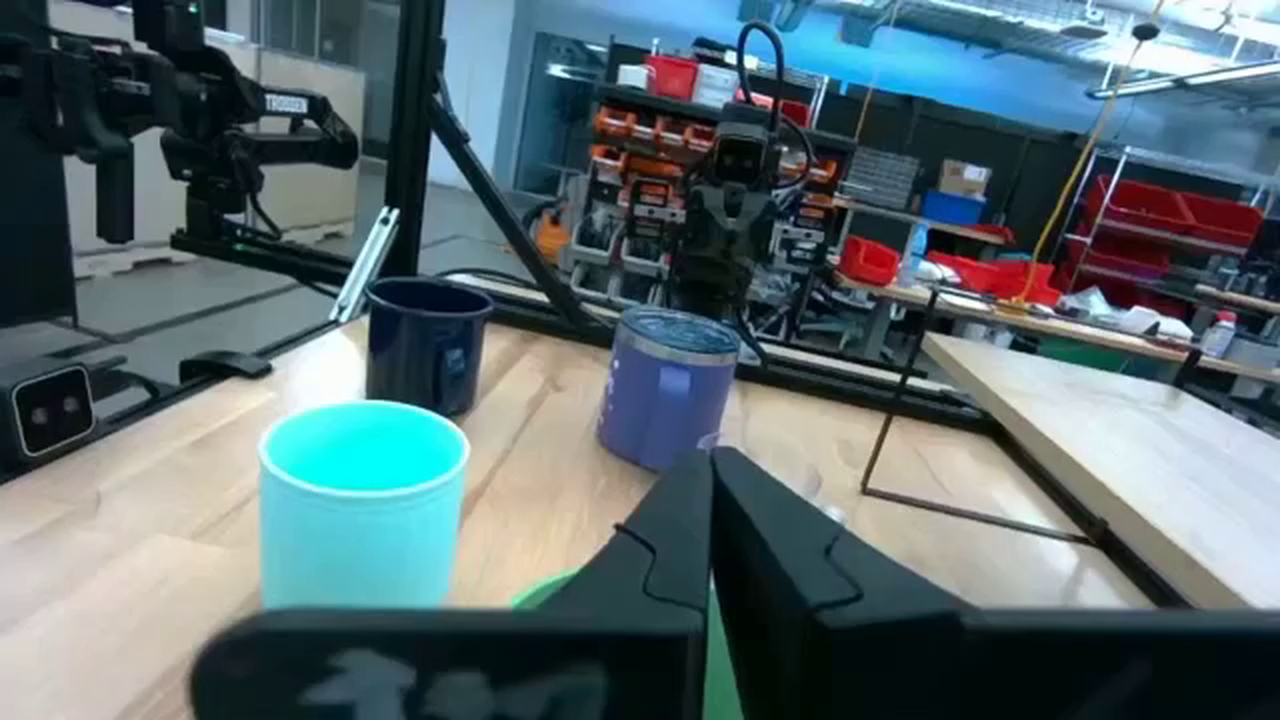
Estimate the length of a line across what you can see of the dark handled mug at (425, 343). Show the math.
Physical size ≈ 8.3 cm
Endpoints: (370, 332), (480, 355)
Size in pixels = sqrt((480 - 370)^2 + (355 - 332)^2) = 112 px
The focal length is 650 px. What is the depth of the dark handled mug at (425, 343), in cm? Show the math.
Distance from the camera = focal length * physical size / size in pixels = 650 * 8.3 / 112 = 48.2 cm
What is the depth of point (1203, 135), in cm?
431.8
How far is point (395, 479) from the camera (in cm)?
32.6
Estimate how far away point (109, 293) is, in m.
2.677
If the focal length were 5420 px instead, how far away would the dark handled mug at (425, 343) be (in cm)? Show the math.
Distance from the camera = focal length * physical size / size in pixels = 5420 * 8.3 / 112 = 401.7 cm
